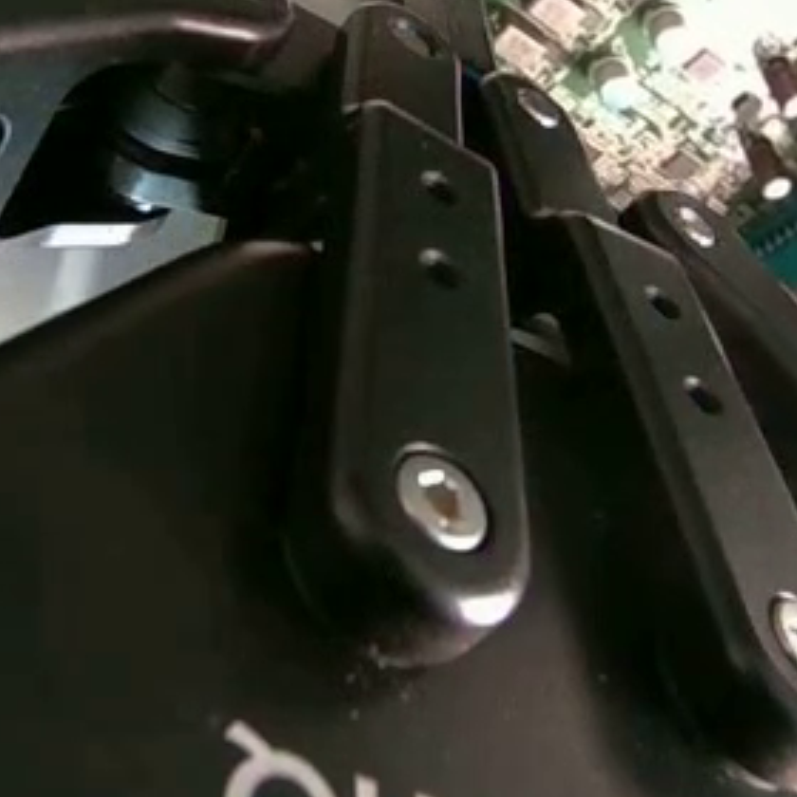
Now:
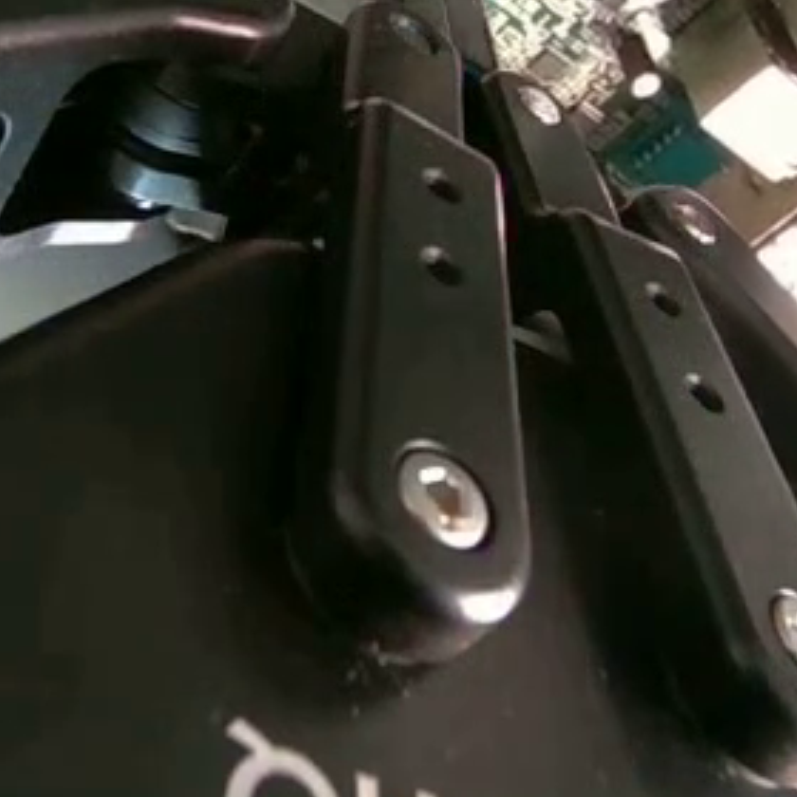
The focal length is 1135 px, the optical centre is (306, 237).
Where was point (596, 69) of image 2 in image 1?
[724, 168]
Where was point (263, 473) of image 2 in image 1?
on the gripper
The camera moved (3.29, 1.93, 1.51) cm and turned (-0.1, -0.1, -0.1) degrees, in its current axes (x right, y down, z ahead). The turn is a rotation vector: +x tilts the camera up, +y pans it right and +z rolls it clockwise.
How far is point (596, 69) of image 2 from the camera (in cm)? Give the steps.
In image 1: (724, 168)
Lens distortion: small
Corrected for the turn = (724, 168) rotated by (0.1, 0.1, 0.1) degrees = (726, 167)
Disparity in x = 726 − 596 = 130 px
Pixels from centre = 726 − 306 = 420 px
Depth = (focal length × move right − pixels from centre × move ahead) / disparity = (1135 × 3.29 − 420 × 1.51) / 130 = (3734.15 − 634.2) / 130 = 3099.95 / 130 = 23.8 cm
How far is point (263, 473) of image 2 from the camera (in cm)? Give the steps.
In image 1: it moves with the camera, so can't triangulate
Estimated depth ≈ 7.6 cm
